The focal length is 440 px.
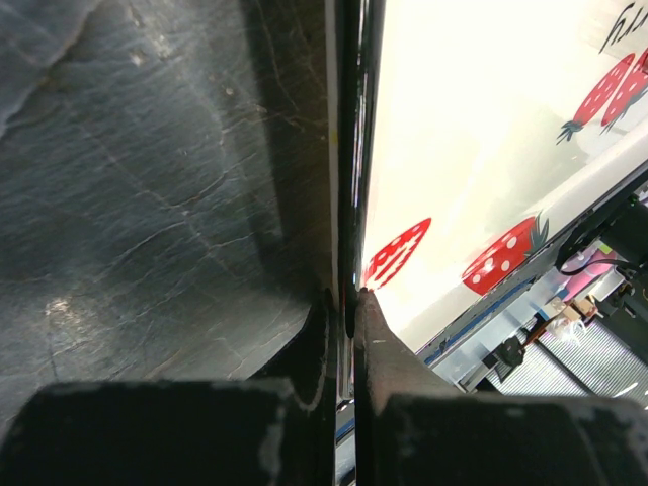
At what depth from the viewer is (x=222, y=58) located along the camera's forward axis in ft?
0.22

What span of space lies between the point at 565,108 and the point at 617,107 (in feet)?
0.24

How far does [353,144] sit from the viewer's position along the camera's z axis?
0.09m

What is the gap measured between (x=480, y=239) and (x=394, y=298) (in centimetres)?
6.3

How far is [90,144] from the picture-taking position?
0.207 ft

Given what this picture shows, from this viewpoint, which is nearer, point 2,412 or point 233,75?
point 233,75

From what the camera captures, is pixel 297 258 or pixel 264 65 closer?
pixel 264 65

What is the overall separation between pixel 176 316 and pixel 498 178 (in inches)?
5.38

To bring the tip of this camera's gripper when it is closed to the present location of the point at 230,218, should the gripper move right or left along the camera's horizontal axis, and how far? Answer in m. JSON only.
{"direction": "left", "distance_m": 0.027}

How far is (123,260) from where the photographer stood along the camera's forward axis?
0.08 m

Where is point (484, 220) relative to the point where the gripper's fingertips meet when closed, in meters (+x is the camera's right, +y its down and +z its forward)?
(0.069, -0.030, 0.057)

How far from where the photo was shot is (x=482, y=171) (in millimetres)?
162

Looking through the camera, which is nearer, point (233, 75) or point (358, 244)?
point (233, 75)

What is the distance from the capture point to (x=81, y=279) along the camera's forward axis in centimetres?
7.9

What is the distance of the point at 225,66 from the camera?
67 mm

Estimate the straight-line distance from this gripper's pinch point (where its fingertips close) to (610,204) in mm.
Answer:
442

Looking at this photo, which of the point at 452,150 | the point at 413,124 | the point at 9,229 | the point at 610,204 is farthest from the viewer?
the point at 610,204

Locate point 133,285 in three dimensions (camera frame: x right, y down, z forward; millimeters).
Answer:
(-37, 8, 88)

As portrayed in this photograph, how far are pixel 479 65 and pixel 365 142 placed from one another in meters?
0.04

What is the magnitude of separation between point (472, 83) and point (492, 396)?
9.9cm

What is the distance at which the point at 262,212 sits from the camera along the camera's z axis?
98 mm

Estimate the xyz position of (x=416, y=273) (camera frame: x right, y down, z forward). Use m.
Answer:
(0.041, 0.014, 0.193)

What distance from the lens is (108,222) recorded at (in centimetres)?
7.4

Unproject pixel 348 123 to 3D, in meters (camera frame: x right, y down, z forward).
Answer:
(0.005, -0.023, 0.085)

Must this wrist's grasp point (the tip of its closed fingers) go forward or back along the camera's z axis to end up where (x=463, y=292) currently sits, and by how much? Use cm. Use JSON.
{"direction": "forward", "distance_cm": 13.3}

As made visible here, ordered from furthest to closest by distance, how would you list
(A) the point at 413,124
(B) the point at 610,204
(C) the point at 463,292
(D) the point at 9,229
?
(B) the point at 610,204, (C) the point at 463,292, (A) the point at 413,124, (D) the point at 9,229

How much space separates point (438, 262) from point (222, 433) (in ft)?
0.60
